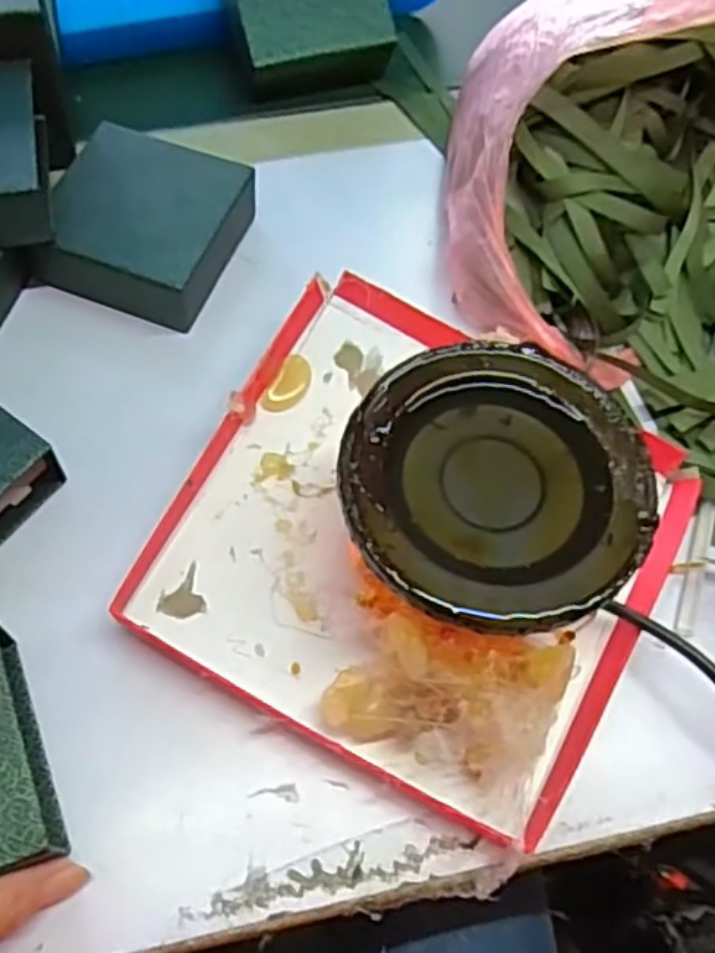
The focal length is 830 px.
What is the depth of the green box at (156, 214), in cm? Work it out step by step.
Edges: (52, 190), (233, 255)
True size ≈ 10.2 cm
Size in the image = √((233 - 52)² + (255 - 190)²) = 192 px
Distance = focal length · true size / size in the image = 830 · 10.2 / 192 = 44.1 cm
